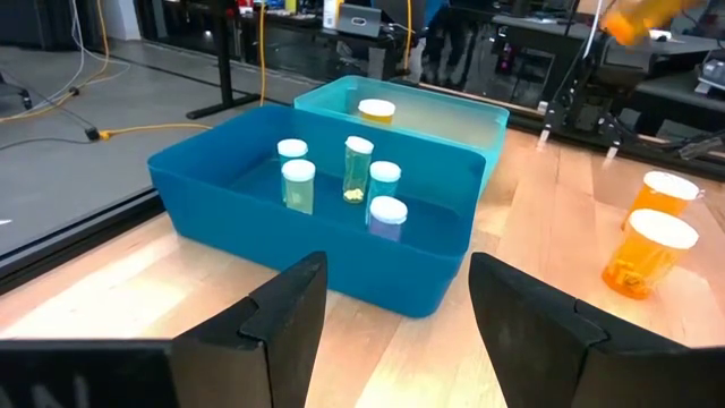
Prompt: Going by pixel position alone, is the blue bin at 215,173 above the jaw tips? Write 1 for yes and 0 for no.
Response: 1.

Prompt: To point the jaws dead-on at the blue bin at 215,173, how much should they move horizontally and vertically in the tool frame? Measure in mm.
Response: It's 159 mm to the left and 37 mm down.

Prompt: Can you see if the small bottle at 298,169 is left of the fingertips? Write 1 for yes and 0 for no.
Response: 1

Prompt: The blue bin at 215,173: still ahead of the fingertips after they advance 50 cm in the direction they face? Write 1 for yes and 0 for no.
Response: 0

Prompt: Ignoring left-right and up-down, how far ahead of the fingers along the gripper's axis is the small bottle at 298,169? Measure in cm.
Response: Approx. 20.1 cm.

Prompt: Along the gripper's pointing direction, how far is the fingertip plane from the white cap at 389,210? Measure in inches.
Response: Still 6.1 in.

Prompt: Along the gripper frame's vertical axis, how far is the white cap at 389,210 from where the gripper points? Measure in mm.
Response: Move the gripper 38 mm down.

